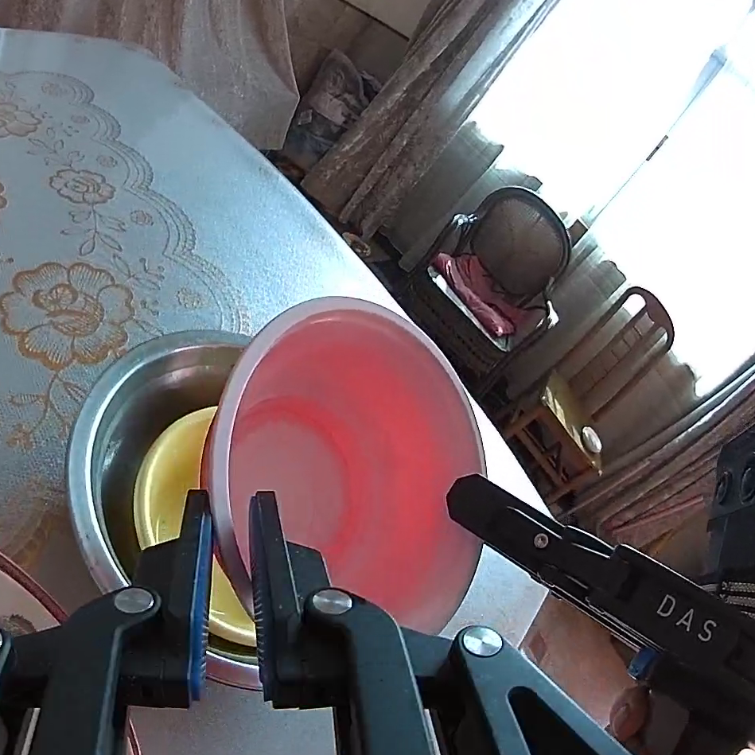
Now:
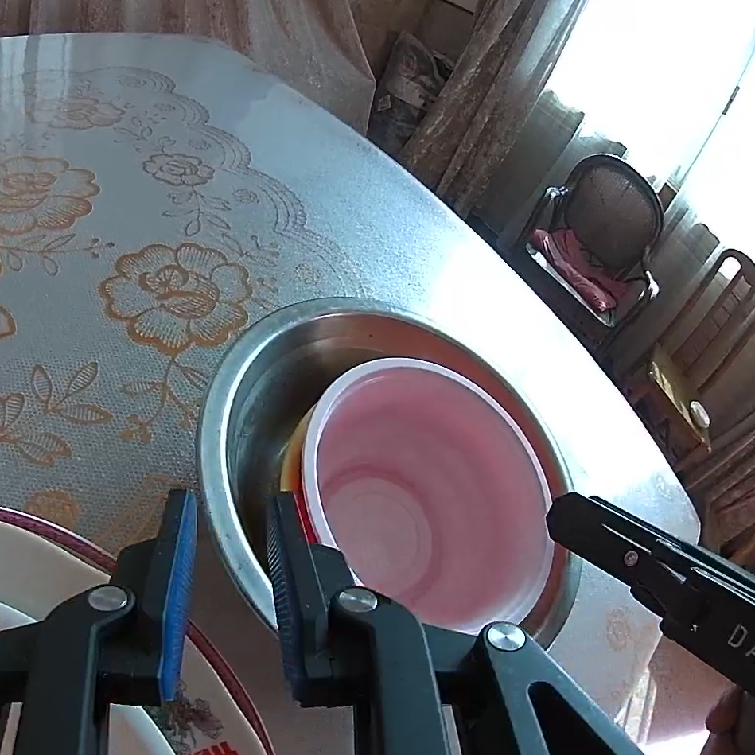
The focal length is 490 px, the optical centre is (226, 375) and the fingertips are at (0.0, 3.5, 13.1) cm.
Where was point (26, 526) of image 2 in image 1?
out of view
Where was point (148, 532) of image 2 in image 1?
[27, 530]
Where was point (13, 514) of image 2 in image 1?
out of view
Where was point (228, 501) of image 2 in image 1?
[89, 506]
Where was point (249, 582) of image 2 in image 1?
[105, 577]
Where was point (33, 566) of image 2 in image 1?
out of view
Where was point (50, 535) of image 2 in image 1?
out of view
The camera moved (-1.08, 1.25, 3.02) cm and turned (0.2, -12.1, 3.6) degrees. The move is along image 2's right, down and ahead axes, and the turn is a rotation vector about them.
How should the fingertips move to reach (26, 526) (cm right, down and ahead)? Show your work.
Same point in image 1: out of view, so can't triangulate
Depth ≈ 14.8 cm
Right of the camera ≈ -6.7 cm
Down from the camera ≈ 5.0 cm
Offset = (right, down, depth) − fingertips = (-6.7, 5.0, 14.8) − (0.0, 3.5, 13.1) = (-6.7, 1.5, 1.7) cm
Would closing now pinch that exact spot? no
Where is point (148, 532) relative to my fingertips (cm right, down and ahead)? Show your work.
Same point in image 1: (27, 530)
Lens distortion: too large to triangulate
Depth ≈ 18.8 cm
Right of the camera ≈ -3.1 cm
Down from the camera ≈ 6.3 cm
Offset = (right, down, depth) − fingertips = (-3.1, 6.3, 18.8) − (0.0, 3.5, 13.1) = (-3.1, 2.8, 5.7) cm
Would closing now pinch that exact spot? no
